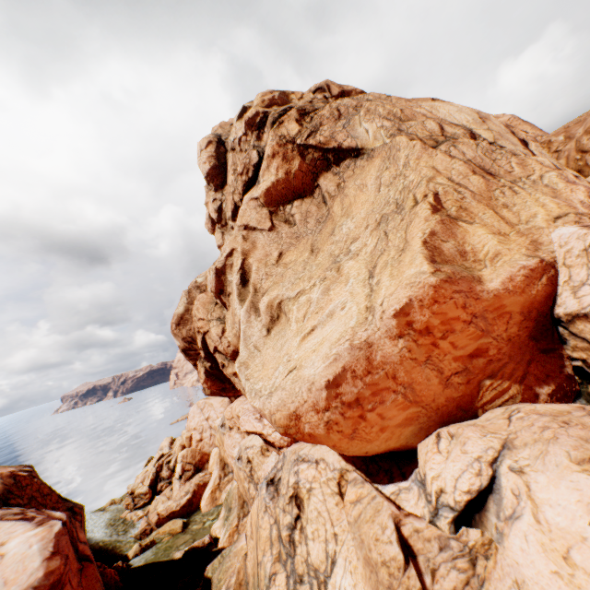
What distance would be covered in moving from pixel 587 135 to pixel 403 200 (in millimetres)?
11308

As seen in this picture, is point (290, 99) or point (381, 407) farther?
point (290, 99)

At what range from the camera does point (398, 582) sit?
731cm

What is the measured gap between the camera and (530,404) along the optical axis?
360 inches

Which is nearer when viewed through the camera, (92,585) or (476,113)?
(92,585)

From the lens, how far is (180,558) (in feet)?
82.7

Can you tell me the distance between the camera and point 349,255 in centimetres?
1266

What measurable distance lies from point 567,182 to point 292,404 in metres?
14.9

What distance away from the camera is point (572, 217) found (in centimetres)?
1097

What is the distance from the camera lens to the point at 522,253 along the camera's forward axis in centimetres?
1016

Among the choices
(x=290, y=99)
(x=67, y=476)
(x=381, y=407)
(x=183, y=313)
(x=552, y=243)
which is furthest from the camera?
(x=67, y=476)

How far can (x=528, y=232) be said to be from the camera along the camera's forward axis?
10.8 meters

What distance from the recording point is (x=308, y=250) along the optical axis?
14680mm

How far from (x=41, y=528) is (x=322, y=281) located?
16861 millimetres

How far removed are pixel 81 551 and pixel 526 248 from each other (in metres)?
25.9

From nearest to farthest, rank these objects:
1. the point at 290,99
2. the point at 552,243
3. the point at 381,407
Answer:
the point at 381,407
the point at 552,243
the point at 290,99

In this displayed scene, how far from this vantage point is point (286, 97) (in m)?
21.4

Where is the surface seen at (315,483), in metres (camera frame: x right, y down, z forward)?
(0.79, 7.21, 11.29)

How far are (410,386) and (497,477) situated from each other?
305cm

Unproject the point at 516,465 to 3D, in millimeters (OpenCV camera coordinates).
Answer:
(5361, 4113, 7133)

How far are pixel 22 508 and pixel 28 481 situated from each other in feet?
8.28

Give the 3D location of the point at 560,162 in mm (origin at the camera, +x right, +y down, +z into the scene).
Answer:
(14369, -7147, 15938)
